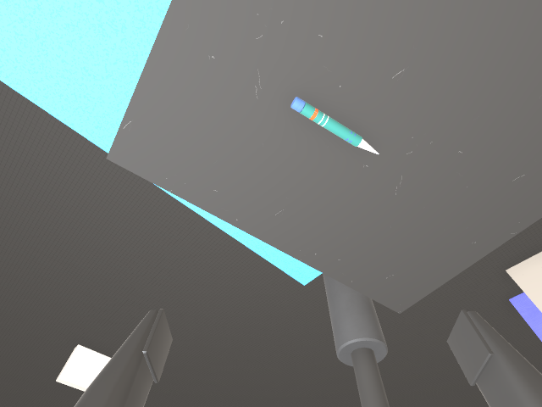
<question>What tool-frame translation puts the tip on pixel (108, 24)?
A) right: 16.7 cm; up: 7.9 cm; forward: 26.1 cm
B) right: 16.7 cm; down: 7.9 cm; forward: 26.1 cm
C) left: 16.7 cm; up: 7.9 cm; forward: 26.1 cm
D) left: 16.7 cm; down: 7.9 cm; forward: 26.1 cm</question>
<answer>C) left: 16.7 cm; up: 7.9 cm; forward: 26.1 cm</answer>
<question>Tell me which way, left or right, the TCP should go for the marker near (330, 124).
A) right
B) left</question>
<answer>A) right</answer>
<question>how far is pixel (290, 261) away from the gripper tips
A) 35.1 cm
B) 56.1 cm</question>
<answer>A) 35.1 cm</answer>
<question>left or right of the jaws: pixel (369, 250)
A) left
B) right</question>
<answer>B) right</answer>
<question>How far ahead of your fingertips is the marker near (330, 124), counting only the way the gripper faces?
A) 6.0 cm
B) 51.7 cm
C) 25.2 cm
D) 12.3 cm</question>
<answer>C) 25.2 cm</answer>
